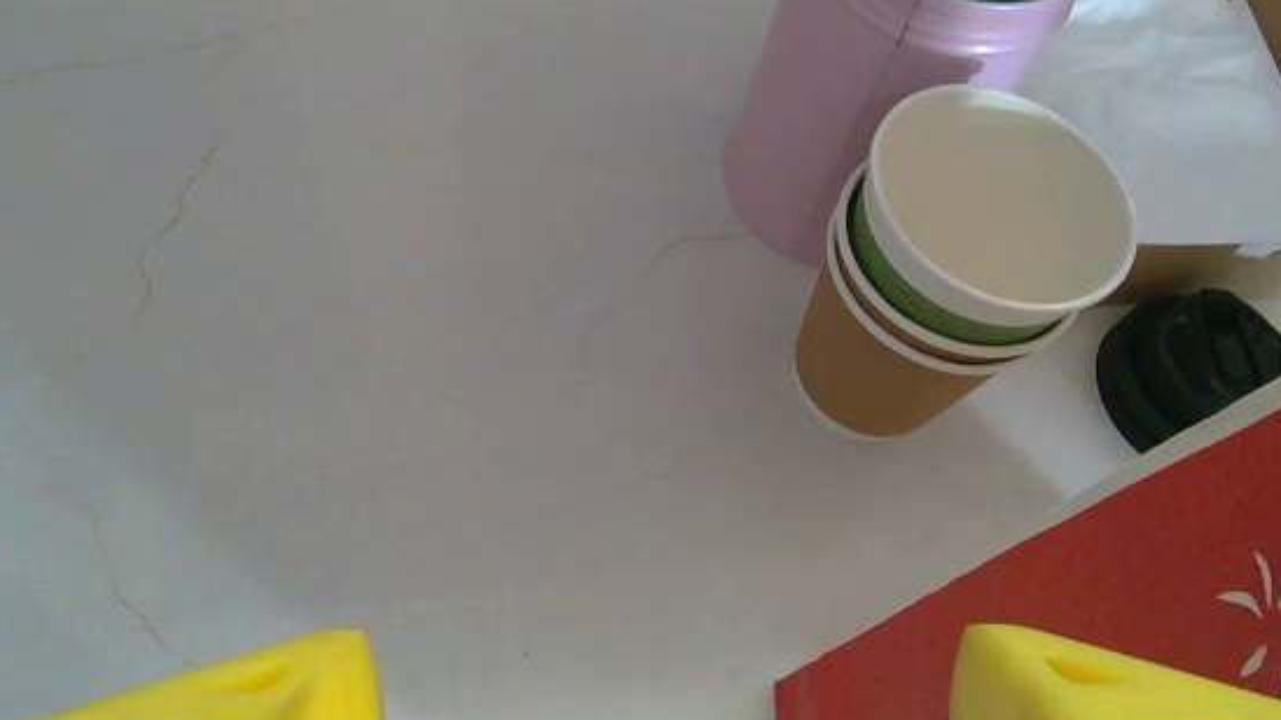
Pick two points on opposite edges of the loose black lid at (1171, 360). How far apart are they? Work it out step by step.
Physical span ≈ 8.1 cm
Edge pixels: (1102, 401), (1256, 312)
Span in pixels = √((1256 - 1102)² + (401 - 312)²) = 178 px
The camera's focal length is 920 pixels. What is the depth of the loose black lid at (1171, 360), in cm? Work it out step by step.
Depth = focal length · physical span / span in pixels = 920 · 8.1 / 178 = 41.9 cm
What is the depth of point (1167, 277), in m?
0.417
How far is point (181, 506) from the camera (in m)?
0.331
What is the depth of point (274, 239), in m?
0.392
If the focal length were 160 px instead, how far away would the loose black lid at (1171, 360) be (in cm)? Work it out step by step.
Depth = focal length · physical span / span in pixels = 160 · 8.1 / 178 = 7.3 cm
